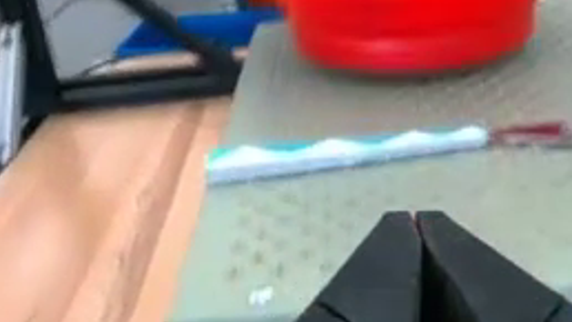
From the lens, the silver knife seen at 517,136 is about 29.2 cm away.
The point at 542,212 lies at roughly 24.1 cm from the camera.
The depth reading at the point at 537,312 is 7.0 cm.
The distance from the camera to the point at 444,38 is 33.9 cm.
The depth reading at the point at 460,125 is 31.7 cm.
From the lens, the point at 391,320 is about 7.0 cm away.
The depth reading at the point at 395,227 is 9.8 cm.
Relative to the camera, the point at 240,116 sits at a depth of 36.5 cm.
